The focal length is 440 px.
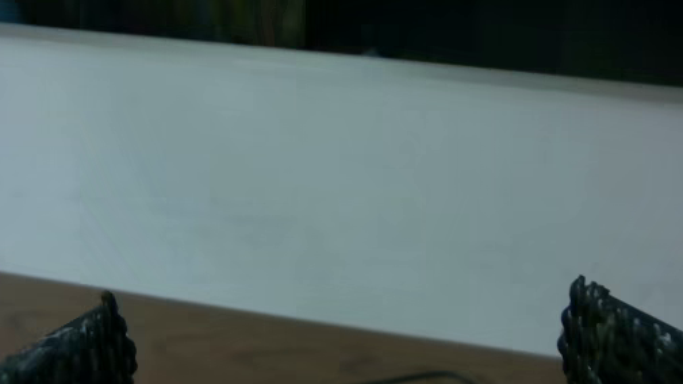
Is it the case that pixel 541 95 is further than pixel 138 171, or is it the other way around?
pixel 138 171

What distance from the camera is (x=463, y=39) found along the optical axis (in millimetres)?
631

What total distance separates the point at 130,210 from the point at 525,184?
55.2cm

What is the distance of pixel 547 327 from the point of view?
619 mm

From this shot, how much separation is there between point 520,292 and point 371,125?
1.014 ft

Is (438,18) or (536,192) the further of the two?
(438,18)

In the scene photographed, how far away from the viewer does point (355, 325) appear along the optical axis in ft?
2.121

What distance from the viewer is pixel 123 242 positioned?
2.128 ft

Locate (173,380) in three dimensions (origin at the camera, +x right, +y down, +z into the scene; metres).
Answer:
(-0.193, 0.217, 0.505)

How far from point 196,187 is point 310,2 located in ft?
0.987

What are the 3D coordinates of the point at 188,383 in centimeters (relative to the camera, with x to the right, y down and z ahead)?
(-17.5, 21.9, 50.5)

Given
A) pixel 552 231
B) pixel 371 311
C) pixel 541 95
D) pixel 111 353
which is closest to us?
pixel 111 353

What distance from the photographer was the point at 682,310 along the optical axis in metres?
0.595

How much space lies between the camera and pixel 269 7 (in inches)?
22.80

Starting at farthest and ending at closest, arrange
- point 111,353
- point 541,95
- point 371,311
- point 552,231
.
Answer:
1. point 371,311
2. point 552,231
3. point 541,95
4. point 111,353

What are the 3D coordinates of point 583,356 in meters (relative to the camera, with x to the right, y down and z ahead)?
(0.045, 0.030, 0.082)

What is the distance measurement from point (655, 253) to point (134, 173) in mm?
718

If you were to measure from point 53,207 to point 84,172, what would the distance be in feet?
0.261

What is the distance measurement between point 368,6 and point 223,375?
20.30 inches

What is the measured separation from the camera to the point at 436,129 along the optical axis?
568 mm

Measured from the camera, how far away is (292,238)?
24.50 inches

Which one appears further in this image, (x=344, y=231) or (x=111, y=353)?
(x=344, y=231)

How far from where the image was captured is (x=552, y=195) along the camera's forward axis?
575mm
